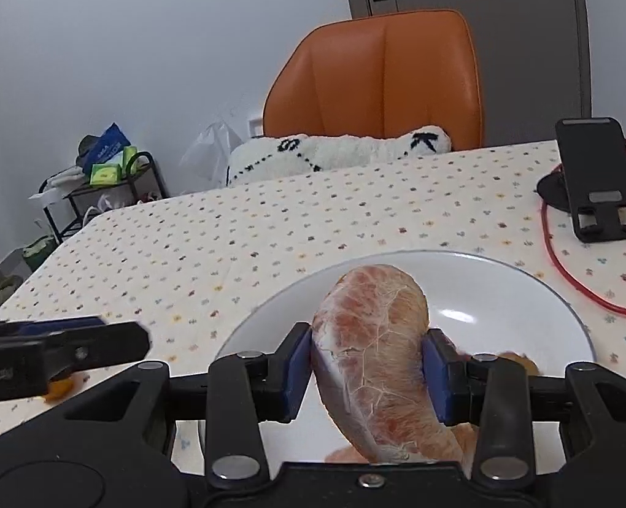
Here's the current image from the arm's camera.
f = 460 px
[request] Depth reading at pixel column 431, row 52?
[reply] About 71.9 centimeters
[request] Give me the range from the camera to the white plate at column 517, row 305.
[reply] About 25.0 centimeters
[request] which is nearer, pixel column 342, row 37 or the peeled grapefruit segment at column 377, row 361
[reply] The peeled grapefruit segment at column 377, row 361
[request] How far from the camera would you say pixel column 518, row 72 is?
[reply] About 153.1 centimeters
